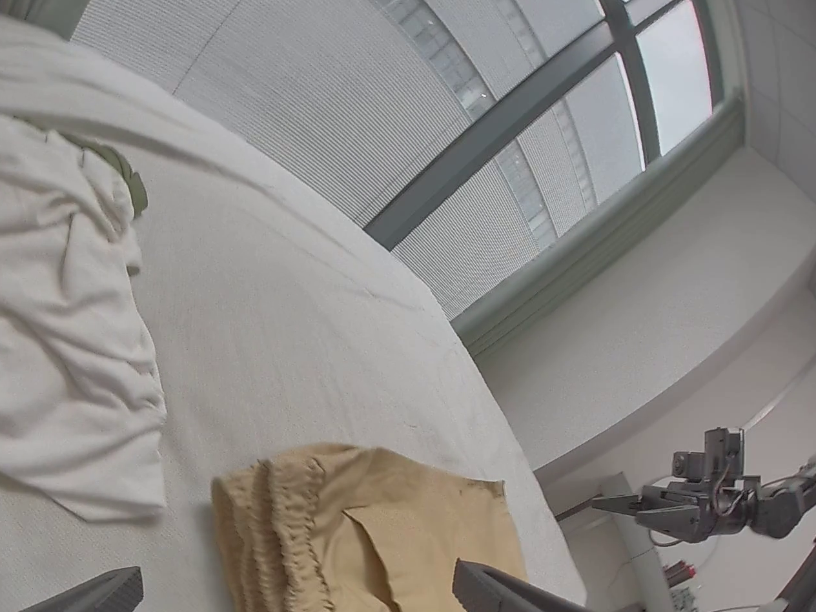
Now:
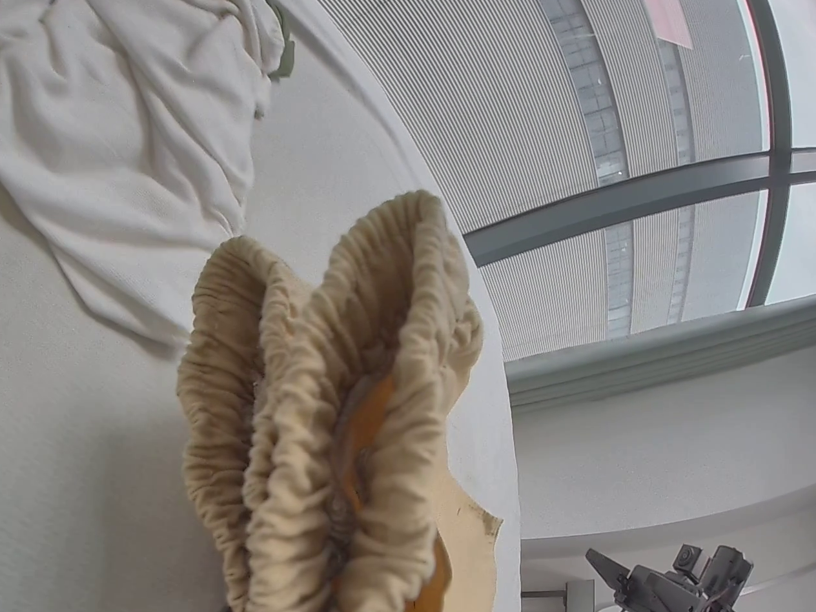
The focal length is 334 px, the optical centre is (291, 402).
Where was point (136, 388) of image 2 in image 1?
[142, 554]
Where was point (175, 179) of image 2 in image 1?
[99, 395]
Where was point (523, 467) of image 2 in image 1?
[513, 402]
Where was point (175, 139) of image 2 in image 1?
[86, 366]
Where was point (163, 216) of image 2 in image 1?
[105, 430]
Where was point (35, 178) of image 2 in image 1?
[9, 454]
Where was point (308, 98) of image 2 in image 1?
[170, 211]
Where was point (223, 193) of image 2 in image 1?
[139, 385]
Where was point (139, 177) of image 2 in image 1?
[73, 405]
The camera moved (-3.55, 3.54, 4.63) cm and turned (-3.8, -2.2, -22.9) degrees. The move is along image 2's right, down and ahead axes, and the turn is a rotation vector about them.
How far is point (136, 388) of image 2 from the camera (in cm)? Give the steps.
Same point in image 1: (142, 554)
Lens distortion: too large to triangulate
Depth by eye: about 10.3 cm
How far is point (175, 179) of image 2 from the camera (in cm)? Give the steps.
Same point in image 1: (99, 395)
Lens distortion: too large to triangulate
Depth by eye: about 11.0 cm
